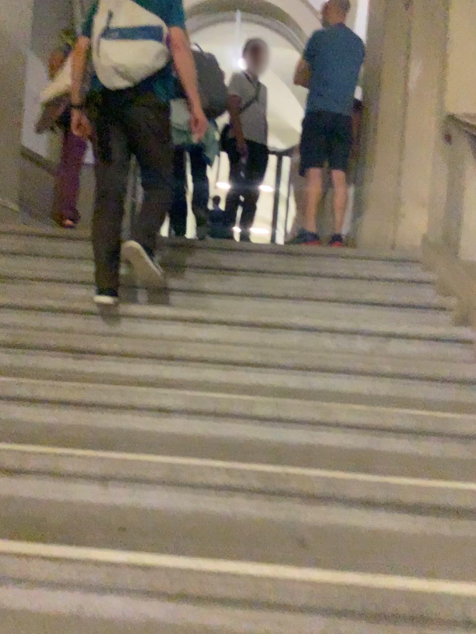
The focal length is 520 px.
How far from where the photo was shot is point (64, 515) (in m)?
1.58

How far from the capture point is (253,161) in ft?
14.0

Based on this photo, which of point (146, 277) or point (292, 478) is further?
point (146, 277)

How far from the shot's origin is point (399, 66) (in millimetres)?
3729

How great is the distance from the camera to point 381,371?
7.79ft

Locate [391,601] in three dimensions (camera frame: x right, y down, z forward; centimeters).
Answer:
(37, 71, 127)

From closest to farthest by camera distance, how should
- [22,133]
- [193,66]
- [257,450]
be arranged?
[257,450] → [193,66] → [22,133]

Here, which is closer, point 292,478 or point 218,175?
point 292,478

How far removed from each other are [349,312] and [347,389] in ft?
2.22

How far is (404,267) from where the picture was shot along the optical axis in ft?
11.2

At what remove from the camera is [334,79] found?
11.4 feet

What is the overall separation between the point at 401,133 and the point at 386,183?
1.16 ft

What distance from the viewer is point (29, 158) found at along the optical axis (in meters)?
4.48

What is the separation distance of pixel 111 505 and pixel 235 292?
164 cm

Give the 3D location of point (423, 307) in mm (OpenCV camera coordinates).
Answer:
(1047, -17, 2936)

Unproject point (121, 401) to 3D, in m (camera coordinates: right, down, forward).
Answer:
(-0.45, 0.35, 2.03)

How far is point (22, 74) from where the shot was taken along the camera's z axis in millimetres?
4320

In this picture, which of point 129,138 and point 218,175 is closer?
point 129,138

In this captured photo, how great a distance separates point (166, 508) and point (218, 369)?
0.81 metres

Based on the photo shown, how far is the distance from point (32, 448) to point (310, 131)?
9.00 feet

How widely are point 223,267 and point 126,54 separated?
1388 mm

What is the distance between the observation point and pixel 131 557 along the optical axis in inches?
54.4

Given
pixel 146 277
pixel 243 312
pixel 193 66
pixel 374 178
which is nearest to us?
pixel 146 277
